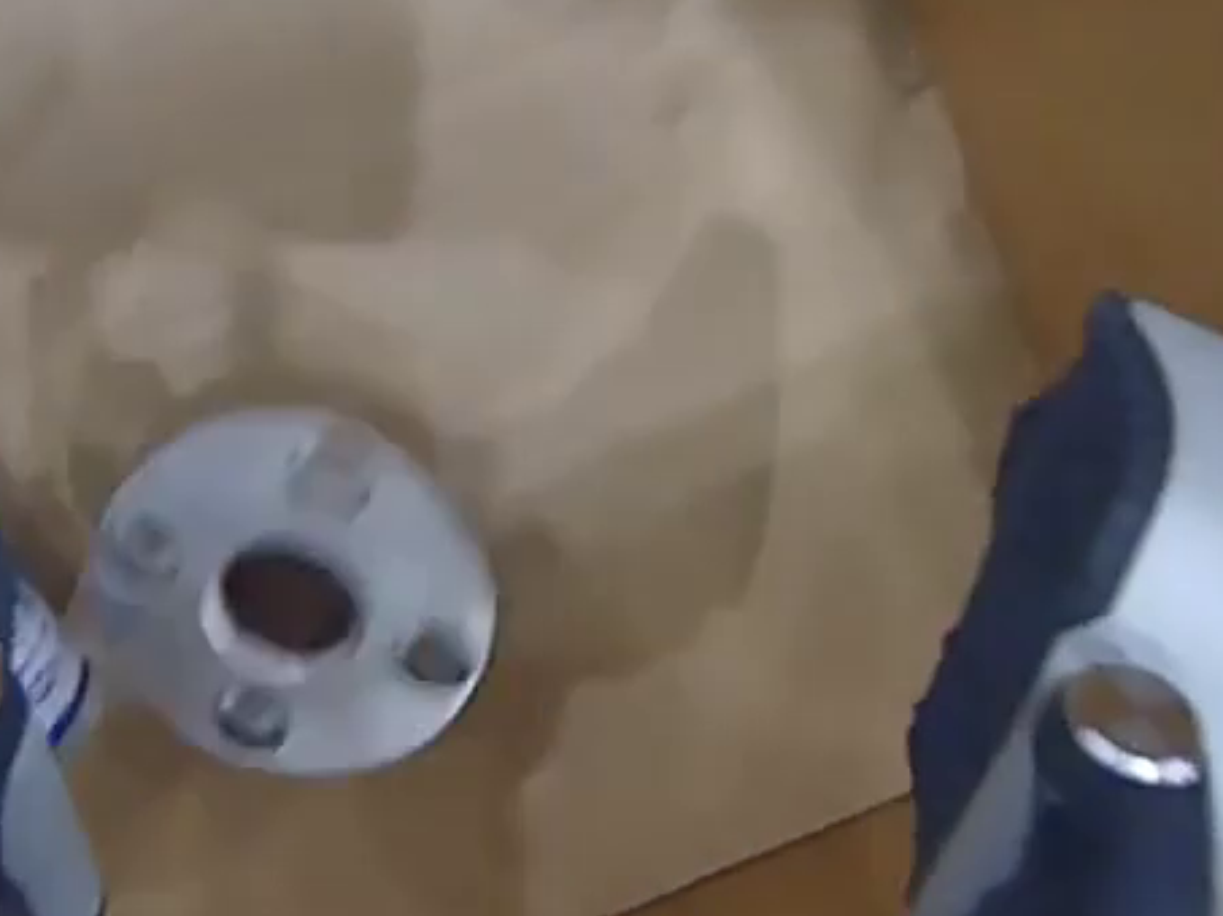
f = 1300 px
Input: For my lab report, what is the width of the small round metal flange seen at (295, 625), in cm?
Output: 5.6 centimetres.
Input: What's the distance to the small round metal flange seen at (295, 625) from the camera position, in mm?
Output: 185 millimetres.
